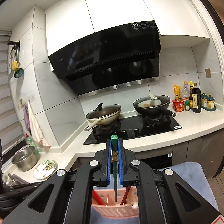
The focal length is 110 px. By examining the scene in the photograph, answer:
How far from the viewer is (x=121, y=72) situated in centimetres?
93.5

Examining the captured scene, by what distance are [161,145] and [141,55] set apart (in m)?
0.699

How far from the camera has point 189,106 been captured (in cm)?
84.8

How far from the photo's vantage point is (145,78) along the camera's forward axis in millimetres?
970

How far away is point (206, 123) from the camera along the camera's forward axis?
54.7 cm

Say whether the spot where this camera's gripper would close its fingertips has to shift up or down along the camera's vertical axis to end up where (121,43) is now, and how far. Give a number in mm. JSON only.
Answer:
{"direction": "up", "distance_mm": 535}

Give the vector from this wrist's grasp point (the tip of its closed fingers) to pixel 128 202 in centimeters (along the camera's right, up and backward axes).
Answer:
(4.8, -25.5, -12.7)

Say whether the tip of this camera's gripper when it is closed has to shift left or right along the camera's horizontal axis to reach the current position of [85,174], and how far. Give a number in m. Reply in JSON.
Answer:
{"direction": "left", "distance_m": 0.023}

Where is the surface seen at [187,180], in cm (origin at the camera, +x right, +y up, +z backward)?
(33.1, -29.9, -30.6)

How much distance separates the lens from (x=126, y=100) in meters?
1.137

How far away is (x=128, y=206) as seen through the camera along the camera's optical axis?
20.8 cm

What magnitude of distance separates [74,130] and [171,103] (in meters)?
1.061

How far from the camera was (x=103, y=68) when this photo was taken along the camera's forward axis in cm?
89.5

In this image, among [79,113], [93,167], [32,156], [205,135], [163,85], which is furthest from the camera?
[79,113]

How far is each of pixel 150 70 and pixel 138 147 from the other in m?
0.695

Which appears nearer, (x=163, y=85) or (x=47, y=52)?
(x=47, y=52)

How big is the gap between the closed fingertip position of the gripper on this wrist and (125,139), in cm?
62.2

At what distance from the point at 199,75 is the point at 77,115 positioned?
147.4cm

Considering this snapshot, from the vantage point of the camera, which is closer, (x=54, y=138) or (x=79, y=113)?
(x=54, y=138)

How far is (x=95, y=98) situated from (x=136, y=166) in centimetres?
115.7

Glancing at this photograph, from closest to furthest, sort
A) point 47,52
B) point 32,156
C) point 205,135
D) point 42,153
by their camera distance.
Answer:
point 205,135
point 32,156
point 47,52
point 42,153

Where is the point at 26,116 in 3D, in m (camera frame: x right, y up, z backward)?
(-0.713, -0.027, -0.680)

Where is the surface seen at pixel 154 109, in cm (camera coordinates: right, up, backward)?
(30.7, 2.1, -72.5)

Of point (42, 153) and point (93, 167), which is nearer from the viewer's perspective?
point (93, 167)

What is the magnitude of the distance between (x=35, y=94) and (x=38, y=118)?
0.191m

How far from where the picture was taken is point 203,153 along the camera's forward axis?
1.816 ft

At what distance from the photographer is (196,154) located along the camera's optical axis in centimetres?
56.8
